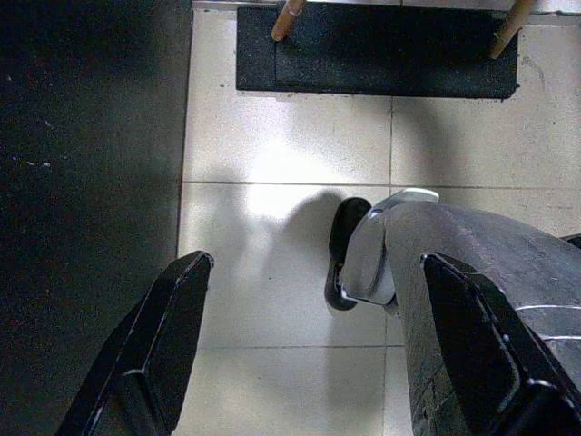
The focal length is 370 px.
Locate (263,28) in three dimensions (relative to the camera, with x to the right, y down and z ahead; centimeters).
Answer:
(-4.7, -29.1, 57.3)

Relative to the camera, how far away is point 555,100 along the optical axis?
2.070 ft

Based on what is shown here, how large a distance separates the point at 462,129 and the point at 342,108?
0.206 metres

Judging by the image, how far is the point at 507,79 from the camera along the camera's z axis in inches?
23.96

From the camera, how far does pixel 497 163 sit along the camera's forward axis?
2.076 feet

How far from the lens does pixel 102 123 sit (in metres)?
0.325

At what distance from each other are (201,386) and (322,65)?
0.561 m

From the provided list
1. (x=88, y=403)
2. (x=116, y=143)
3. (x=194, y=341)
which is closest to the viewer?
(x=88, y=403)

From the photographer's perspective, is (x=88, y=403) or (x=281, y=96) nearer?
(x=88, y=403)

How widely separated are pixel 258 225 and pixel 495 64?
466 millimetres

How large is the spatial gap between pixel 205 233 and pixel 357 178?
267 mm

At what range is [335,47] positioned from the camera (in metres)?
0.580

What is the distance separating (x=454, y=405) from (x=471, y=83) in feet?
2.019

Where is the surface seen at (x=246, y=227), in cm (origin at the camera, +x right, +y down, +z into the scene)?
(-7.9, 1.7, 61.7)

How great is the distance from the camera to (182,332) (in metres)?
0.087

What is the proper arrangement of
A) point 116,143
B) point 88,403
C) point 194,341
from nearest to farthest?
point 88,403 < point 194,341 < point 116,143

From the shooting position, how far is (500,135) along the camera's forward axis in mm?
629

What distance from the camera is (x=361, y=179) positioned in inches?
24.49

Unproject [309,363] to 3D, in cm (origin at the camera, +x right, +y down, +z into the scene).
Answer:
(2.6, 25.1, 63.8)

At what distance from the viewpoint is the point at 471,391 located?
3.19 inches

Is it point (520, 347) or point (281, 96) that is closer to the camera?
point (520, 347)

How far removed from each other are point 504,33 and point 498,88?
3.65 inches
